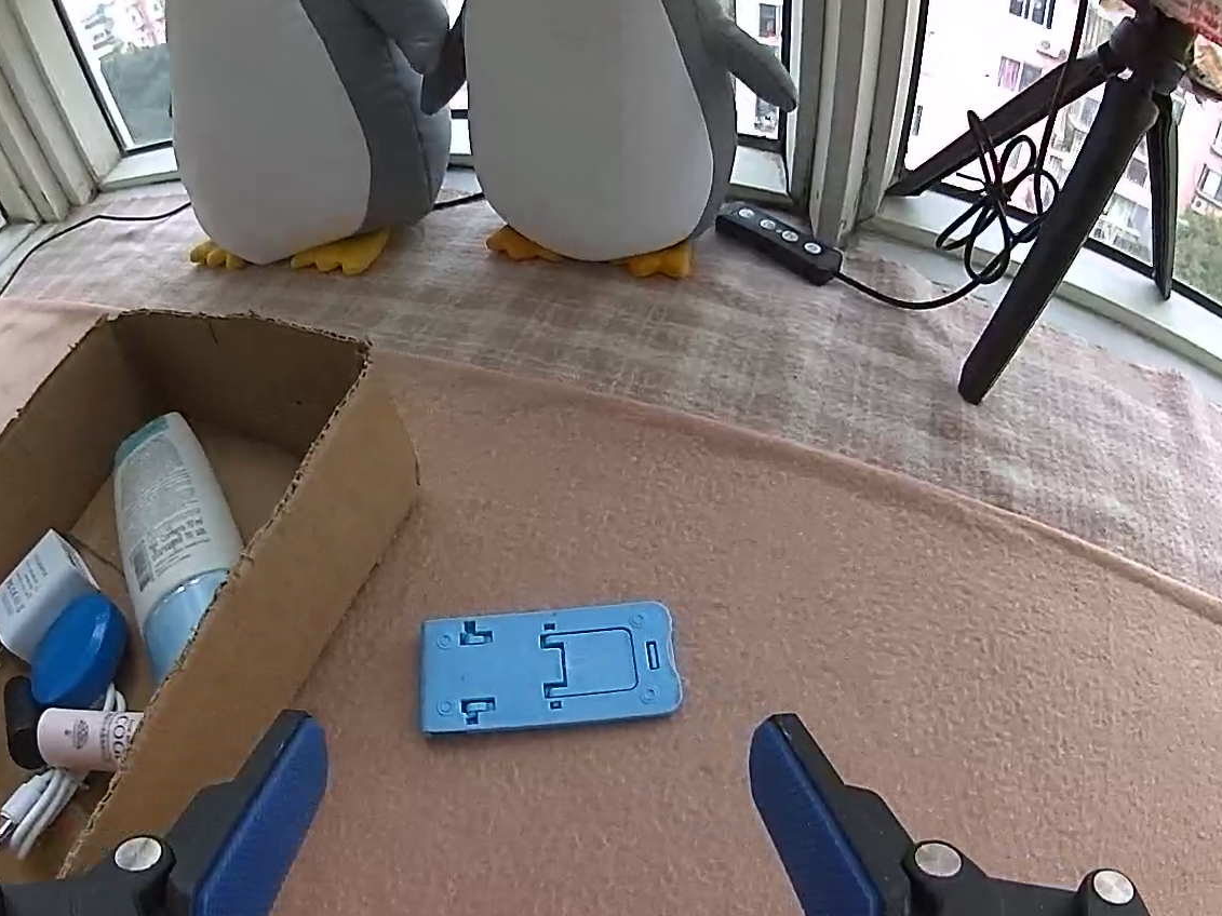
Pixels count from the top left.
Prompt: Length of the blue phone stand at (549, 668)? Use inches.
Response: 3.0

